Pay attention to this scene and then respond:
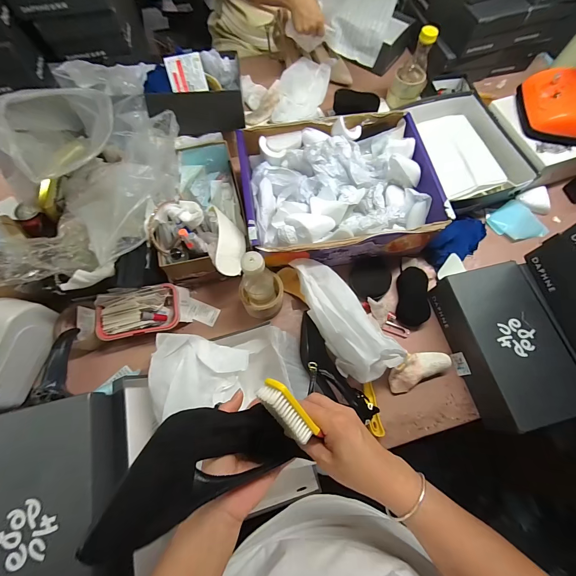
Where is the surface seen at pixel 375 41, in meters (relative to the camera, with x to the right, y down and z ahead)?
(0.232, -0.652, 0.774)

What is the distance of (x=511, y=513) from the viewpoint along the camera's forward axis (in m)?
1.077

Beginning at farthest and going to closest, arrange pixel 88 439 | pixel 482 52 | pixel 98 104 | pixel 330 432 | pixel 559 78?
pixel 482 52, pixel 559 78, pixel 98 104, pixel 88 439, pixel 330 432

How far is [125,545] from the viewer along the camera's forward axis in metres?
0.179

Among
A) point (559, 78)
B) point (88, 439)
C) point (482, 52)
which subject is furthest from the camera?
point (482, 52)

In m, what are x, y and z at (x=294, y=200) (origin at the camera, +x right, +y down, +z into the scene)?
(0.015, -0.200, 0.668)

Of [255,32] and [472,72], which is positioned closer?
[472,72]

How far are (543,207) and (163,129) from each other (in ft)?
2.999

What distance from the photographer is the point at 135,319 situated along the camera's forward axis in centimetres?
59.2

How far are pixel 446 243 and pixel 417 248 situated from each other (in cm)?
7.7

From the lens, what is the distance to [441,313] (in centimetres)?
63.7

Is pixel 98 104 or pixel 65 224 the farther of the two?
pixel 65 224

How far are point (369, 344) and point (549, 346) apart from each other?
343 millimetres

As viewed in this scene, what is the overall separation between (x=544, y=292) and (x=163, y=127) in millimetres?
819

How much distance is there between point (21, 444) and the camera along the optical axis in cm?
38.7

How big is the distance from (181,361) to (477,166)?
810mm

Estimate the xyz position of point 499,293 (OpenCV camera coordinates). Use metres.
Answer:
(0.420, 0.010, 0.582)

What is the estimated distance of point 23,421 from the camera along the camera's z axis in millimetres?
393

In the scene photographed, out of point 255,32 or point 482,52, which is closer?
point 482,52

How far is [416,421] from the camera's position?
1.915 ft

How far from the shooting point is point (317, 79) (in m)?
0.855

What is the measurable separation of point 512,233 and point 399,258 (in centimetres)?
29.4

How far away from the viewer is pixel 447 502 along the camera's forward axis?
1.007 feet
